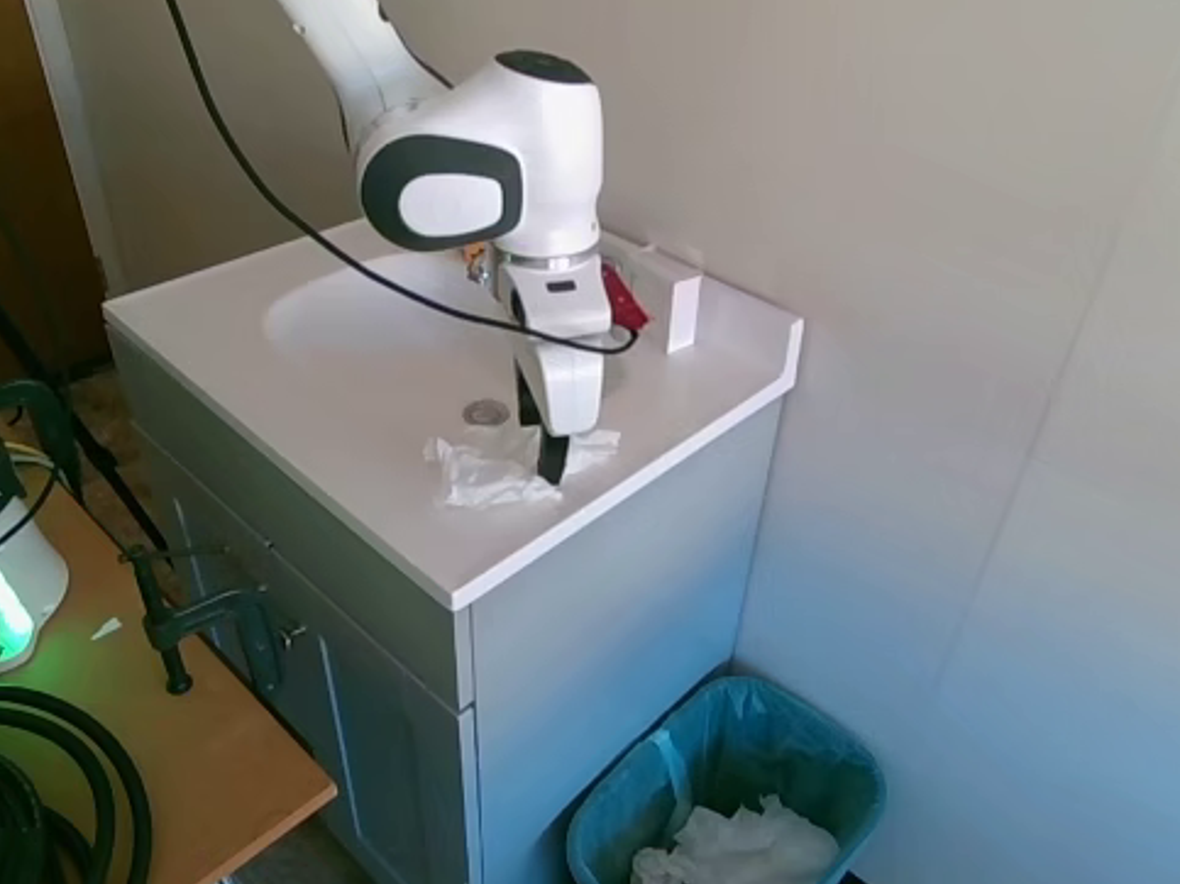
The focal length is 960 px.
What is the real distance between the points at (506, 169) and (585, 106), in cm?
7.0
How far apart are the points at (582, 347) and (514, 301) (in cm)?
6.2
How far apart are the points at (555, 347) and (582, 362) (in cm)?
2.3
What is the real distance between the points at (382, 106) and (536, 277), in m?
0.16
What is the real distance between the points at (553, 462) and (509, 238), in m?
0.20
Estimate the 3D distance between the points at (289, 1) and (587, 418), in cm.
35.9
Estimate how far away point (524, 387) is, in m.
0.85
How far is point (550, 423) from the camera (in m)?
0.72
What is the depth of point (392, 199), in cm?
63.9
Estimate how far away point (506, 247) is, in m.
0.70
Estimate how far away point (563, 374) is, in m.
0.70
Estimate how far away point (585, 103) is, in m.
0.65
